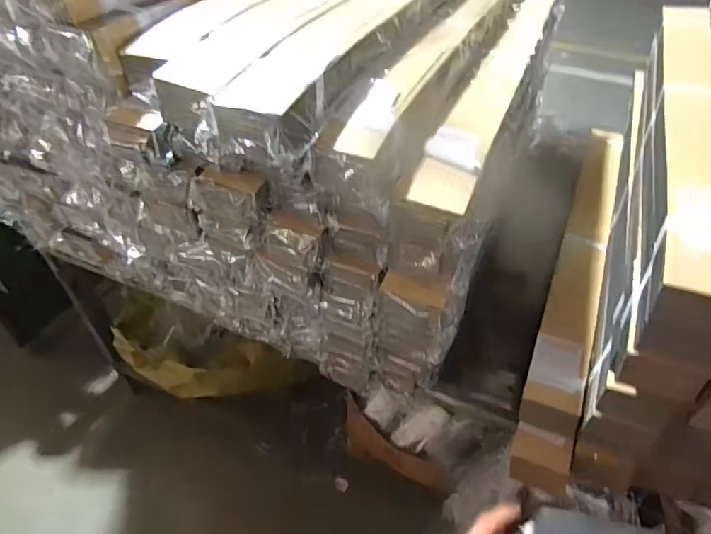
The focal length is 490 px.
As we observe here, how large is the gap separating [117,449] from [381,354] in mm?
1286

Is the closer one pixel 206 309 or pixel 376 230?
pixel 376 230

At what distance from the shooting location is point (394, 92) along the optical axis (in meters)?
0.65

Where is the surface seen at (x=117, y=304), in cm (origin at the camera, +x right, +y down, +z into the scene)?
(-71.1, 11.4, 155.2)

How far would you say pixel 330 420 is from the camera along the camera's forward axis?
5.794 ft

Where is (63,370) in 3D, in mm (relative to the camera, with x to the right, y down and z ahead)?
(-1001, 357, 1796)

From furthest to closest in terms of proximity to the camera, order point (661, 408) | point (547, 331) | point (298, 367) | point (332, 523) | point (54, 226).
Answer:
1. point (298, 367)
2. point (332, 523)
3. point (54, 226)
4. point (547, 331)
5. point (661, 408)

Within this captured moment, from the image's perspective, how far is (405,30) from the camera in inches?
30.17

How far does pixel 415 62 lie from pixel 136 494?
1.52 m

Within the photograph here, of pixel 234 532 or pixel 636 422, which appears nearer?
pixel 636 422

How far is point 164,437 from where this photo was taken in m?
1.68

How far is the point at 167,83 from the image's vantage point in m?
0.58

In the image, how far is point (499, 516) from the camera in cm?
46.0

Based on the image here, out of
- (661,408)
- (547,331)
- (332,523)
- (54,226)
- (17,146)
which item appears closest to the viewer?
(661,408)

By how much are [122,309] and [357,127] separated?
122.8cm

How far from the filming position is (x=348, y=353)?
858 millimetres

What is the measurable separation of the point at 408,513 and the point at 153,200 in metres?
1.17

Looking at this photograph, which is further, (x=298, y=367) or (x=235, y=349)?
(x=298, y=367)

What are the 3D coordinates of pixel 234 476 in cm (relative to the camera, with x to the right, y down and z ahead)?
(-38.7, 68.0, 164.2)

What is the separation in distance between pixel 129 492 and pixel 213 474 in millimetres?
241

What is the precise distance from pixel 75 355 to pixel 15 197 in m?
0.88

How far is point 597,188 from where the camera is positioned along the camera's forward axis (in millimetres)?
1168

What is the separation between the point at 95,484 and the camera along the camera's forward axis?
1.62m
